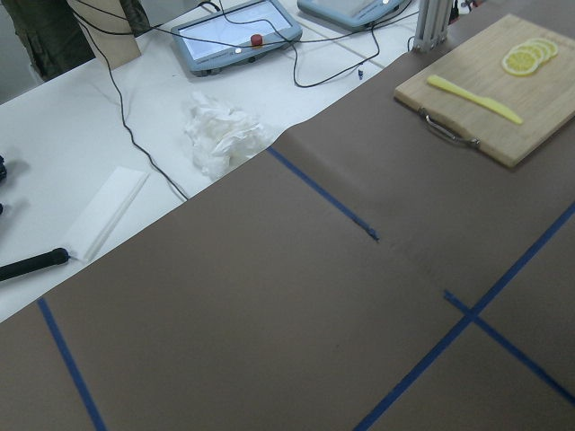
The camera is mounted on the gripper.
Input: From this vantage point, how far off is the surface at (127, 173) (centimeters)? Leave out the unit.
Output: 83.6
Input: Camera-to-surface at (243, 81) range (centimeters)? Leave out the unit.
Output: 98.3
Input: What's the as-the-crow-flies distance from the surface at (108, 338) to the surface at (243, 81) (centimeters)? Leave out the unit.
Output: 67.0
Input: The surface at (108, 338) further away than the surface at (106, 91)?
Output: no
